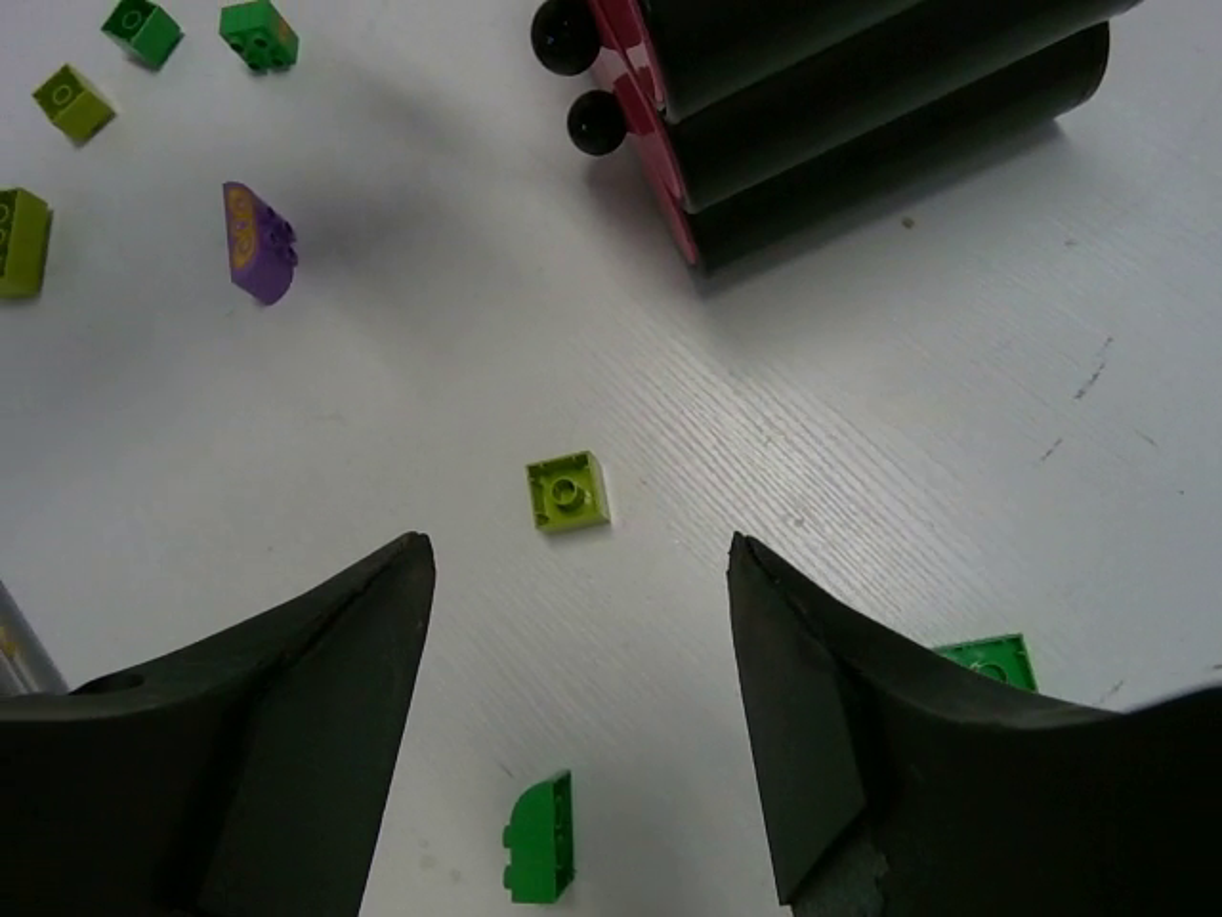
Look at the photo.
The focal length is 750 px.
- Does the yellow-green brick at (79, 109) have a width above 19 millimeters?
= yes
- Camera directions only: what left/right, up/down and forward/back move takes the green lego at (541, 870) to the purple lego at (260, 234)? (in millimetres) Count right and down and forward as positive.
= [-164, -295, +100]
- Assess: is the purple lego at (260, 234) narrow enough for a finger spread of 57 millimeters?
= yes
